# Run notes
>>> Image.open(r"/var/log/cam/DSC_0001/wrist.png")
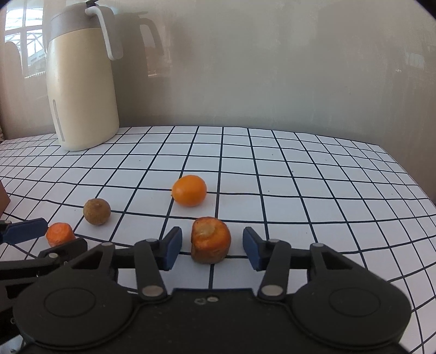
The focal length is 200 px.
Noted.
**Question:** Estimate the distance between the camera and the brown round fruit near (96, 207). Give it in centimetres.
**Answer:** 16.8 centimeters

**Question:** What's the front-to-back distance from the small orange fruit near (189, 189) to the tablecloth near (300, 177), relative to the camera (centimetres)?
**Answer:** 6.0 centimeters

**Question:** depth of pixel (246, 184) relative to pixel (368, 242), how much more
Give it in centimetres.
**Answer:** 7.8 centimeters

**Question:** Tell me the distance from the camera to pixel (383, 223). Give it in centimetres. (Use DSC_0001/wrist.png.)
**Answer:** 17.6 centimeters

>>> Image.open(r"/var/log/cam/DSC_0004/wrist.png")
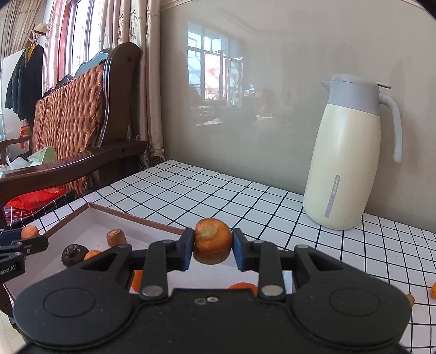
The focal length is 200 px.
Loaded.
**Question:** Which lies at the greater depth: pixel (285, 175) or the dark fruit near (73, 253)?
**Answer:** pixel (285, 175)

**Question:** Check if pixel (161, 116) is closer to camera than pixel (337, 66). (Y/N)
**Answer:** N

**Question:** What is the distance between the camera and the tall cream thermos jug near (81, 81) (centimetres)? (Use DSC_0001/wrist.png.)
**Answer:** 24.4 centimeters

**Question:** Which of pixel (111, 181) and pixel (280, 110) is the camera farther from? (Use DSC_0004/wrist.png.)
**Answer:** pixel (111, 181)

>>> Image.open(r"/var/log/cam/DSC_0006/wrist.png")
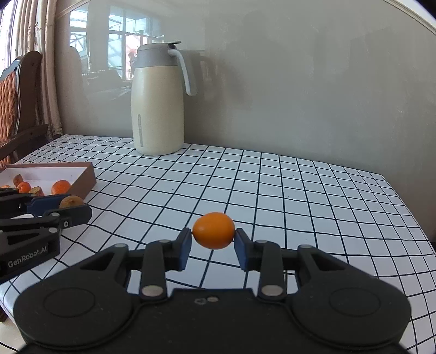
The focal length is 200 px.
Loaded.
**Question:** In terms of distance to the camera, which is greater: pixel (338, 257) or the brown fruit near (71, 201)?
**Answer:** pixel (338, 257)

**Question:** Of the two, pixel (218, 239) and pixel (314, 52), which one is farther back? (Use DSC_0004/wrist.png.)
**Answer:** pixel (314, 52)

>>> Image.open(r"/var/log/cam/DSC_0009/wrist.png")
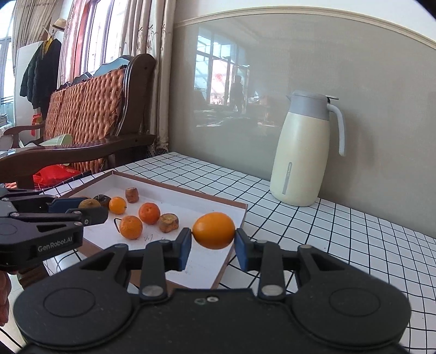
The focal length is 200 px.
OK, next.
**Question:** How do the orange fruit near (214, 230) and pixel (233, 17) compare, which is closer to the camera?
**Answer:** the orange fruit near (214, 230)

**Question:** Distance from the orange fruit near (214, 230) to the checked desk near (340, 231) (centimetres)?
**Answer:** 37.1 centimeters

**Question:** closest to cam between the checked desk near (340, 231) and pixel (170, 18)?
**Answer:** the checked desk near (340, 231)

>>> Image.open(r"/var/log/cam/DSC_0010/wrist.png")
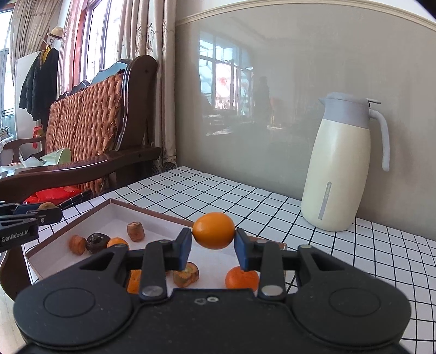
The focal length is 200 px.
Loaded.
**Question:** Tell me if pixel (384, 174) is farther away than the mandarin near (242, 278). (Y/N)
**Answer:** Y

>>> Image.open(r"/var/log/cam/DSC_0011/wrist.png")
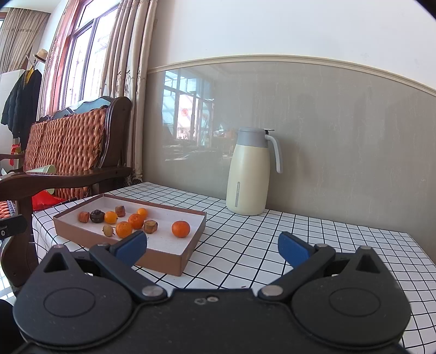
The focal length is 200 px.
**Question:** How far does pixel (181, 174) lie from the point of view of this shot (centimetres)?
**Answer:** 87.6 centimeters

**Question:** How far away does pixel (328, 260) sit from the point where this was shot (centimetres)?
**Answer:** 7.2 centimeters

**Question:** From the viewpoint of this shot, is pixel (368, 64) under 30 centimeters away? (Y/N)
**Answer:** N

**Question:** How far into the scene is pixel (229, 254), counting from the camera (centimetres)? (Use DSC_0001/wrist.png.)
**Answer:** 15.9 centimeters

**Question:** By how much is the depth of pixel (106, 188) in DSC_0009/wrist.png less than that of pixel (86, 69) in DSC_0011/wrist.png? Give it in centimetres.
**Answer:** 85.6 centimeters

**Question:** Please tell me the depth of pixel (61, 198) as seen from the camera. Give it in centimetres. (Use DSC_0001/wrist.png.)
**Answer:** 20.6 centimeters

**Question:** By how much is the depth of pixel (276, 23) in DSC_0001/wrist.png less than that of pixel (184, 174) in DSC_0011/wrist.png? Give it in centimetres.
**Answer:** 59.5 centimeters

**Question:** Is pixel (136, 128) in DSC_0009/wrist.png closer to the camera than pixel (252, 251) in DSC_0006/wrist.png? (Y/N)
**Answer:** N

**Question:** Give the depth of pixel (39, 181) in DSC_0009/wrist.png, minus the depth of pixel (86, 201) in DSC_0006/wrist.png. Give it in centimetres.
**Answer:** 32.2 centimeters

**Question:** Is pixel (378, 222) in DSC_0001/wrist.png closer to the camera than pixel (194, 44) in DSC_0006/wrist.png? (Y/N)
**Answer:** Y

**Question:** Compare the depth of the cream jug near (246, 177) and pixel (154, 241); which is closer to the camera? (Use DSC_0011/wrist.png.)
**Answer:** pixel (154, 241)

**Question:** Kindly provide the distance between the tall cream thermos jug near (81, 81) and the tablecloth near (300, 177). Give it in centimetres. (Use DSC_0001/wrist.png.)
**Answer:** 35.8 centimeters

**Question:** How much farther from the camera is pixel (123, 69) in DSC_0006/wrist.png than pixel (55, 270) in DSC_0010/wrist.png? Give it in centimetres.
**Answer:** 29.1 centimeters

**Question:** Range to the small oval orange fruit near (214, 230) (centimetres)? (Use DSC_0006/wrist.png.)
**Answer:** 13.2 centimeters

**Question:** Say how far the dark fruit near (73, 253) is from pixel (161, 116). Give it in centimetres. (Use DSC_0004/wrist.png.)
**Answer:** 54.4 centimeters

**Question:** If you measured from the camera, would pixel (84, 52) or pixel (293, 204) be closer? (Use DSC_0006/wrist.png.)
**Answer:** pixel (293, 204)

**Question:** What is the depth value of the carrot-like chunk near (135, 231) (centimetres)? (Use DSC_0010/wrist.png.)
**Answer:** 31.6 centimeters

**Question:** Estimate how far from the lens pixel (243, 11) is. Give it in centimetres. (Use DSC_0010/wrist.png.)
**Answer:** 43.5 centimeters

